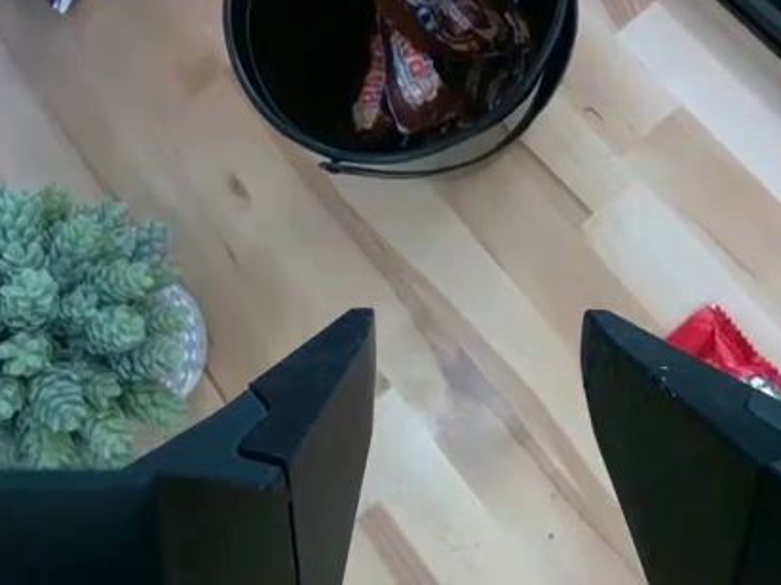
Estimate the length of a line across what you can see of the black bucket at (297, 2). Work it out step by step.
Real size ~ 14.4 cm
Edge pixels: (227, 39), (574, 39)
Size in pixels = 574 - 227 = 347 px
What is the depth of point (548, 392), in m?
0.325
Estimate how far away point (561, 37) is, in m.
0.243
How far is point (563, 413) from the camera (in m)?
0.322
